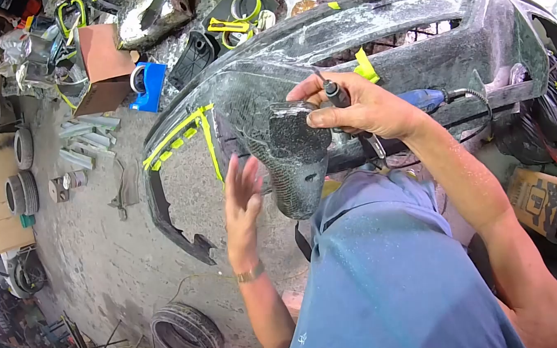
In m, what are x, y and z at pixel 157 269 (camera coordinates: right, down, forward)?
(-1.088, 0.888, 1.987)

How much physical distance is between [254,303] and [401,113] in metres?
0.380

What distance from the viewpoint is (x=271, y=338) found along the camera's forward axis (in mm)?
397

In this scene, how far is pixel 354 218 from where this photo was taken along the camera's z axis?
0.408 m

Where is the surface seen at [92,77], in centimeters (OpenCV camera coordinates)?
(-54.4, -26.5, 54.6)

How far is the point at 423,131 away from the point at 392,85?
0.677ft

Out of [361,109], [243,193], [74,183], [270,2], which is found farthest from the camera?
[74,183]

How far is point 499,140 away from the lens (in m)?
1.063

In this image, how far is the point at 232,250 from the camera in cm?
39.5

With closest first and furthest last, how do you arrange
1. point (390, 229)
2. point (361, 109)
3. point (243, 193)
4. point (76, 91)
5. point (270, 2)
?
point (361, 109)
point (390, 229)
point (243, 193)
point (270, 2)
point (76, 91)

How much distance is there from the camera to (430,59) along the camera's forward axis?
0.366 m

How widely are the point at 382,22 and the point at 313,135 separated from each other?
32.4cm

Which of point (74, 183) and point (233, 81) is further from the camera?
point (74, 183)

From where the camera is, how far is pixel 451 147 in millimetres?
248

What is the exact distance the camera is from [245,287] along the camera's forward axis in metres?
0.409

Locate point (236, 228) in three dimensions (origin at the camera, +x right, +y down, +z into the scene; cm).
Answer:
(-6.7, 8.7, 39.1)

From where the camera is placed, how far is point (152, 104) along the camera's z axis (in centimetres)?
71.3

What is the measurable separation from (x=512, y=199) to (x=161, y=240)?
2550 mm

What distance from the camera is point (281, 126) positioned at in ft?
0.897

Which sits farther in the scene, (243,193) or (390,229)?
(243,193)

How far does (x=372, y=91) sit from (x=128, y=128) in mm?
2062

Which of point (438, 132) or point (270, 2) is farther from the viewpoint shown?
point (270, 2)

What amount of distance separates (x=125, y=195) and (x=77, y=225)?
1.438m
